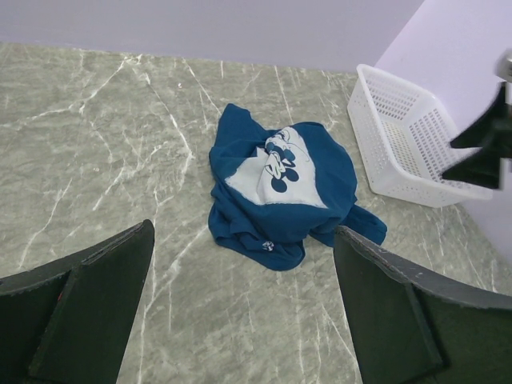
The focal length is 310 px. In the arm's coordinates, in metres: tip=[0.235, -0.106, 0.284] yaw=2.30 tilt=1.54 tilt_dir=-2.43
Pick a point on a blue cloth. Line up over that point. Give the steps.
Blue cloth: pixel (283, 190)
Where the gripper would land: (158, 347)
Offset right in the picture ~ 0.127 m
Offset up in the picture ~ 0.206 m
Picture right, in the arm's axes = (cos(yaw), sin(yaw)) = (cos(2.30), sin(2.30)) = (-0.666, 0.746)
Picture up, in the arm's axes = (-sin(yaw), cos(yaw)) = (-0.746, -0.666)
Move = offset right * picture right + offset up * picture up = 0.127 * (-0.666, 0.746) + 0.206 * (-0.746, -0.666) = (-0.238, -0.042) m
Goal = tip + move = (0.235, -0.106) + (-0.238, -0.042) = (-0.003, -0.148) m
Distance to move = sqrt((-0.238)**2 + (-0.042)**2) = 0.242 m
Lined up already (within 0.02 m)? 0.242 >= 0.02, so no
